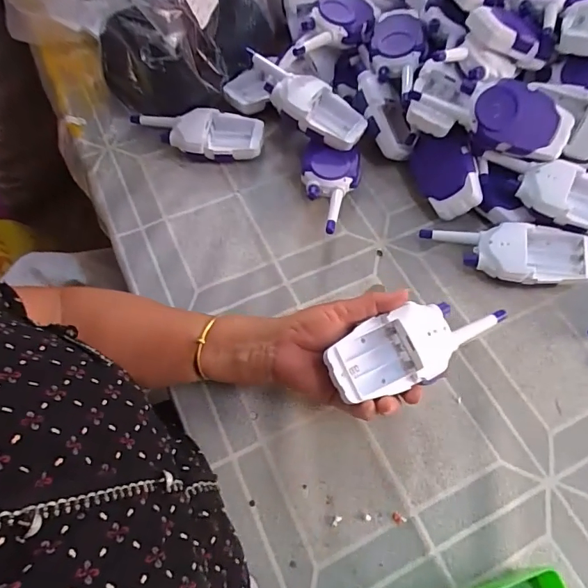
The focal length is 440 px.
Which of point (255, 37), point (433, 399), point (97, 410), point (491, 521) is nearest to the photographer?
point (97, 410)

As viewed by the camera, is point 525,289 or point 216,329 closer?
point 216,329

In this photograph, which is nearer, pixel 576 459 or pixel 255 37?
pixel 576 459

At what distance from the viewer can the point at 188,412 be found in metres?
0.39

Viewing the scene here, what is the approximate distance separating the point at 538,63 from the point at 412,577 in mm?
496

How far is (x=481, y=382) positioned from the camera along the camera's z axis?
0.41m

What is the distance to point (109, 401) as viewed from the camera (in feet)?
0.86

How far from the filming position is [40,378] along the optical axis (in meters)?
0.24

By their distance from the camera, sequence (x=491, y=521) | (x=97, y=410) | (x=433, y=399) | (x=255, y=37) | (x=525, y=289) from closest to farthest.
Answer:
(x=97, y=410) → (x=491, y=521) → (x=433, y=399) → (x=525, y=289) → (x=255, y=37)

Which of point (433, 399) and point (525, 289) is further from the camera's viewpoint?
point (525, 289)

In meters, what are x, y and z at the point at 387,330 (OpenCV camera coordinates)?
(0.078, 0.030, 0.369)

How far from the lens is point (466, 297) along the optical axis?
454mm

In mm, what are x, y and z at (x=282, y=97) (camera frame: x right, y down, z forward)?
(-13, -212, 478)

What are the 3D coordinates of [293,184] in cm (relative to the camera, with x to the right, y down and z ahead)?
(-0.1, -12.7, 51.4)

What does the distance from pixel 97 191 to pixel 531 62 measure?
1.578ft

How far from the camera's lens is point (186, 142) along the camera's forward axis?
0.50 m

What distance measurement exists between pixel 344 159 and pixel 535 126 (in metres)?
0.19

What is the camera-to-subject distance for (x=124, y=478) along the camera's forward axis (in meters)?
0.24

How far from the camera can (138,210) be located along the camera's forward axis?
0.49 meters

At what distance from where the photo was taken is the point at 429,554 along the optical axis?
0.35m

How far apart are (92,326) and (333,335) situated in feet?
0.65

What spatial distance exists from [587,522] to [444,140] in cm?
38.1

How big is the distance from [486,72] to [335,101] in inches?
6.21
